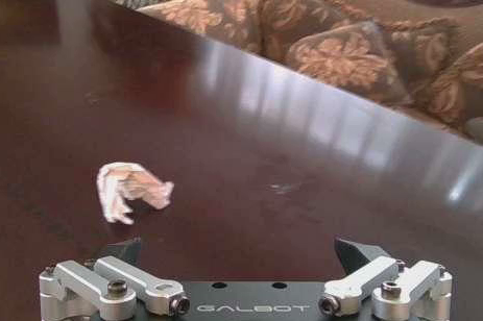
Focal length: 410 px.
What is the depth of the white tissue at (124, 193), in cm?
30.2
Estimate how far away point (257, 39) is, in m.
1.560
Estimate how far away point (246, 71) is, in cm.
52.5
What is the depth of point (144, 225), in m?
0.296
